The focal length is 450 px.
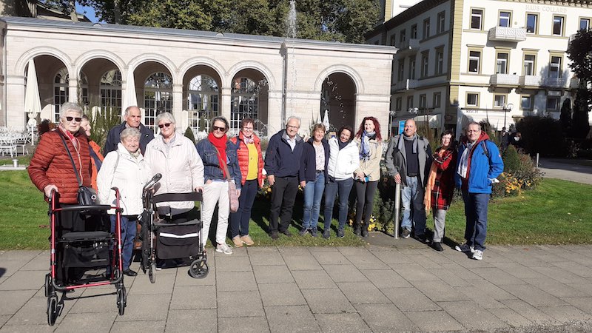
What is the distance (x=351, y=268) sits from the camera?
5906 millimetres

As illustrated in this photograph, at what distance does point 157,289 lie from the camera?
4.94m

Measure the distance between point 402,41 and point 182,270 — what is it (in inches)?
1854

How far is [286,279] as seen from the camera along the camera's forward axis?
541 centimetres

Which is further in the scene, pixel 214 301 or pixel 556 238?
pixel 556 238

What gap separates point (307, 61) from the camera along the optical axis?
25.0m

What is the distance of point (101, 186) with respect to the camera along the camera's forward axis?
4969 mm

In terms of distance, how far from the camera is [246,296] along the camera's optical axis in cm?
483

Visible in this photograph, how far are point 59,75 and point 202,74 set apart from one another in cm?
800

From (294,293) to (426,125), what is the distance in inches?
339

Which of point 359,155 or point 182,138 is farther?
point 359,155

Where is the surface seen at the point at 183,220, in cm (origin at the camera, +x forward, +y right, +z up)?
(554, -138, -67)

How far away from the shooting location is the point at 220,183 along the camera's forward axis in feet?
20.4

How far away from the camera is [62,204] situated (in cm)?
454

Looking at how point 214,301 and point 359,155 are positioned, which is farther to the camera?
point 359,155

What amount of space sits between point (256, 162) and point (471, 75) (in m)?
37.8

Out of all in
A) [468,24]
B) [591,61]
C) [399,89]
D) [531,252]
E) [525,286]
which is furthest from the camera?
[399,89]

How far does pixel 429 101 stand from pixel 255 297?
1617 inches

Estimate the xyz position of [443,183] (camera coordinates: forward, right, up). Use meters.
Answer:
(7.07, 2.31, -0.27)

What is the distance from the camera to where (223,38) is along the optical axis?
24.5 meters

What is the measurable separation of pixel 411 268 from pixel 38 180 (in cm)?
452

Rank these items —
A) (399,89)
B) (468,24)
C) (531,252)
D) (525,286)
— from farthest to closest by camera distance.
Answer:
(399,89)
(468,24)
(531,252)
(525,286)

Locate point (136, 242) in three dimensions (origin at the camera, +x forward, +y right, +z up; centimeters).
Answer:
(613, -217, -103)
